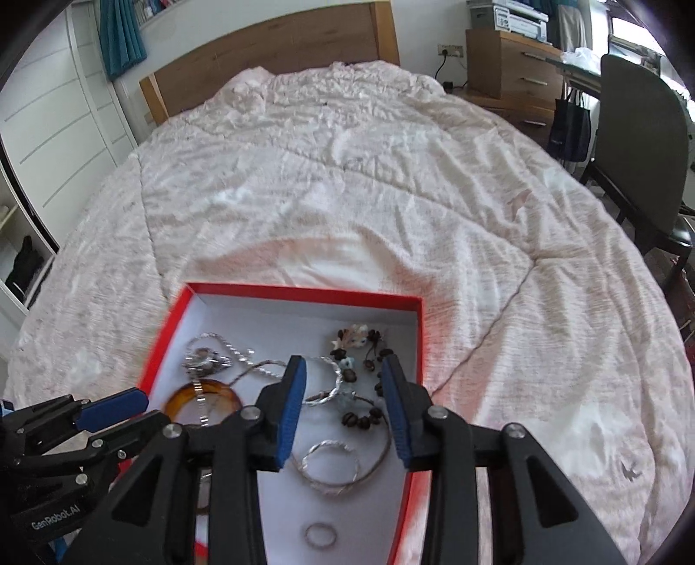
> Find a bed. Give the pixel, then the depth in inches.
(348, 174), 14.0 inches
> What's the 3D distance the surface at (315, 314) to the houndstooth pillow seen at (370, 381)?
The camera can't see the houndstooth pillow from here.
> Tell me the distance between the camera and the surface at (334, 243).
approximately 9.7 inches
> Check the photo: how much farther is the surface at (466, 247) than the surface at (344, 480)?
approximately 3.2 inches
